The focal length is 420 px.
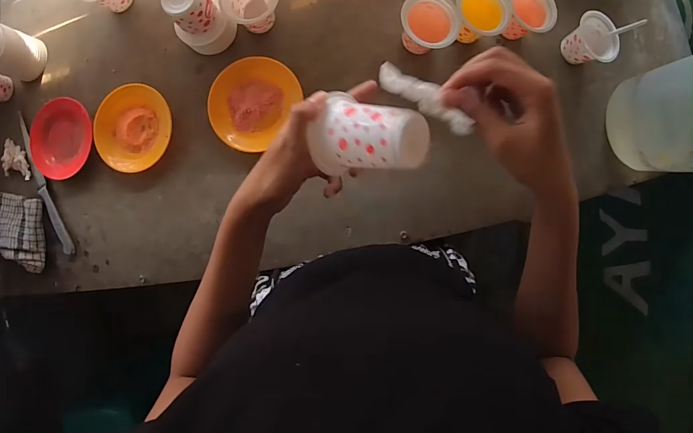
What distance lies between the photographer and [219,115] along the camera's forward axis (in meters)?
0.506

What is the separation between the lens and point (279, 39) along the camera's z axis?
51.1cm

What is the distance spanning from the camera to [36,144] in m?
0.492

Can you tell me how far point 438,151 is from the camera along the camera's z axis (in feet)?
1.745

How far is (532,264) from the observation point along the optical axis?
354 millimetres

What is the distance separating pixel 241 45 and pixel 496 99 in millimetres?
354

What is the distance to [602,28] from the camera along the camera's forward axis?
1.517ft

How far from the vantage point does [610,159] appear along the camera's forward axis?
0.555 m

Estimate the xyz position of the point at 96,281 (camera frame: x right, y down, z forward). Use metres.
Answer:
(-0.368, 0.108, 0.535)

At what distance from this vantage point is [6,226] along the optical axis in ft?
1.575

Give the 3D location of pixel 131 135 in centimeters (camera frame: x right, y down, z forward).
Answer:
(-29.6, -10.9, 50.9)

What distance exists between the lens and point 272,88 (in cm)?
50.4

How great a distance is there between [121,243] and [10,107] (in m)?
0.316

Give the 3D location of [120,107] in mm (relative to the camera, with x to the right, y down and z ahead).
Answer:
(-318, -151, 508)
